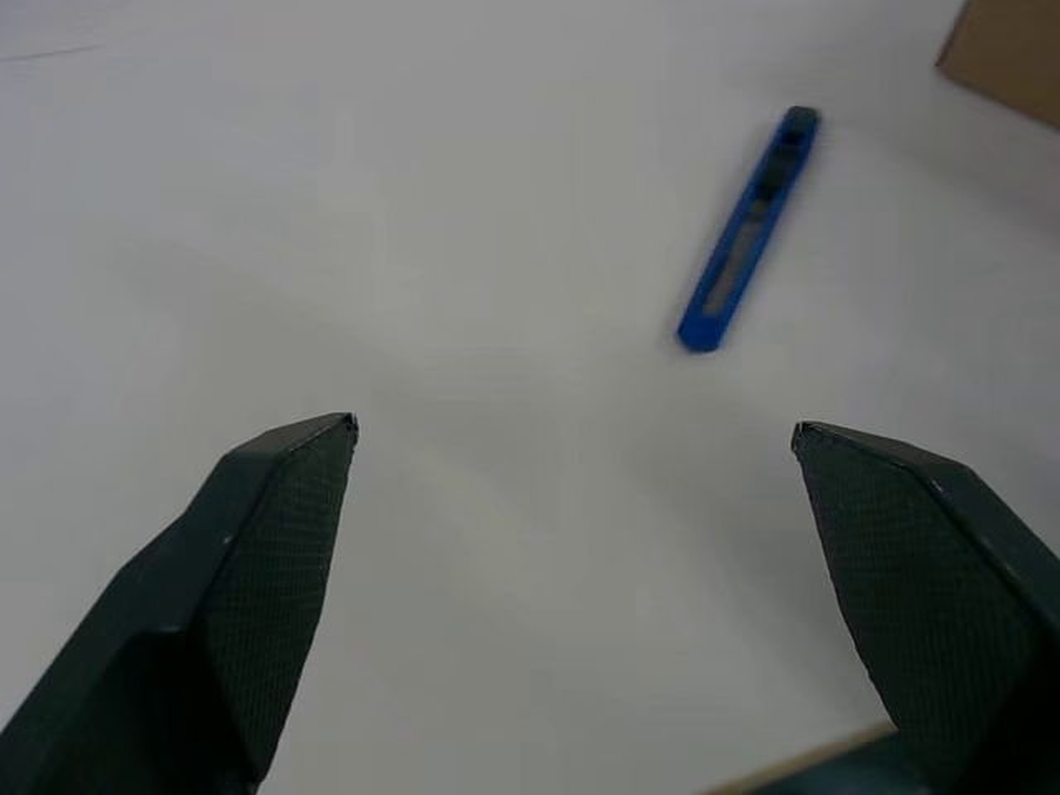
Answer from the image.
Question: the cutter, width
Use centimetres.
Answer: 1.5 centimeters

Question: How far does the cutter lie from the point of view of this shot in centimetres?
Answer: 22.4 centimeters

